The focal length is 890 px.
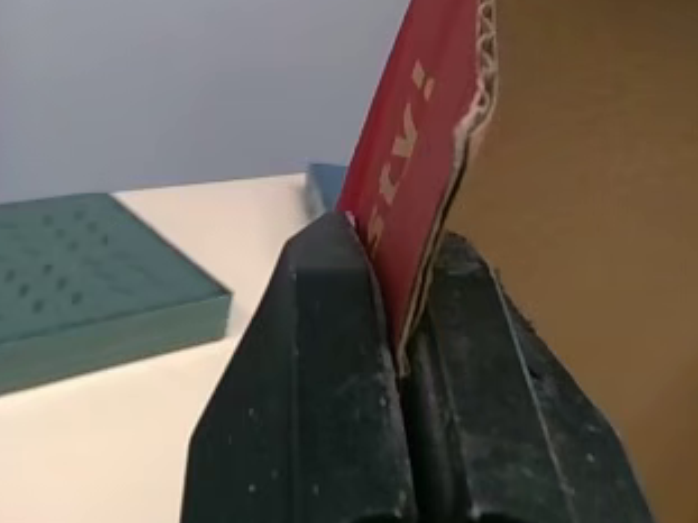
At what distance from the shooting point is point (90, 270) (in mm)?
478

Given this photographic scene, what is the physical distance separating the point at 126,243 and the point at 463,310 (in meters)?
0.463

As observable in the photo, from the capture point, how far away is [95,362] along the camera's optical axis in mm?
442

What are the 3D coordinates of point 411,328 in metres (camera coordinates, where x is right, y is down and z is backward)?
(0.005, 0.005, -0.071)

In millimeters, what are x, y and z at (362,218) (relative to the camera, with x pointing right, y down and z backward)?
(1, -4, -91)

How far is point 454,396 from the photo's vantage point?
0.216ft

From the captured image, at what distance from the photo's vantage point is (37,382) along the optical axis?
423mm

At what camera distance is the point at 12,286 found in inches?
17.61

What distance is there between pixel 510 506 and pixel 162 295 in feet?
1.395

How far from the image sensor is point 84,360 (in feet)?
1.433

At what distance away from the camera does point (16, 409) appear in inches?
15.95

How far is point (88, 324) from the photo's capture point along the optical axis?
432mm

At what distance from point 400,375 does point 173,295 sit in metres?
0.415

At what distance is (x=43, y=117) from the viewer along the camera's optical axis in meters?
0.768

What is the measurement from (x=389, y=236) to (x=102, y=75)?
29.72 inches

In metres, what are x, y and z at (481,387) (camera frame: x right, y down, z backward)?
(0.010, 0.009, -0.067)
